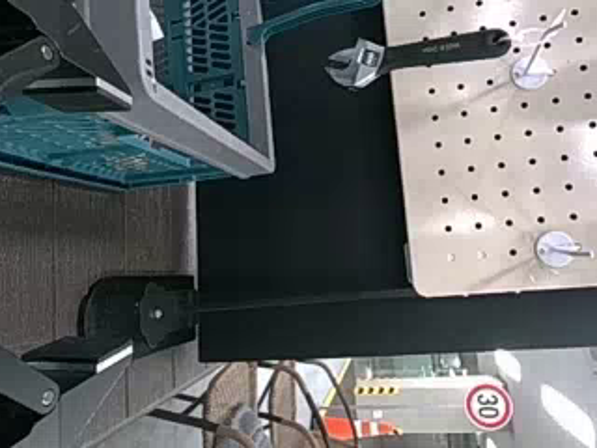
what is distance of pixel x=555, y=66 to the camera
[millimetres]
402mm
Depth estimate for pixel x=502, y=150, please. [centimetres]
40.6cm
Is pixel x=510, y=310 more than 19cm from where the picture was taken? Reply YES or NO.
YES
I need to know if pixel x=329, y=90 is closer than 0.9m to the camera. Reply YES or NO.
YES
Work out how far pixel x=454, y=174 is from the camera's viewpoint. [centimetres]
41.4cm
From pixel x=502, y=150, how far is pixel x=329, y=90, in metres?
0.205m
